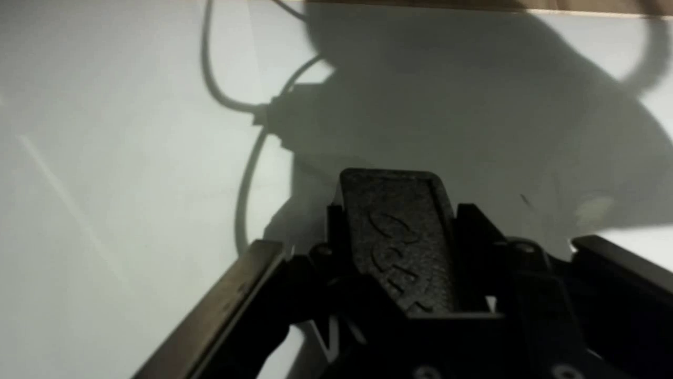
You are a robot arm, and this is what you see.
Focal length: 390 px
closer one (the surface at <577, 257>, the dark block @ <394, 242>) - the surface at <577, 257>
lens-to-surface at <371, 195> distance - 16.2 cm
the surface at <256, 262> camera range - 11.3 cm
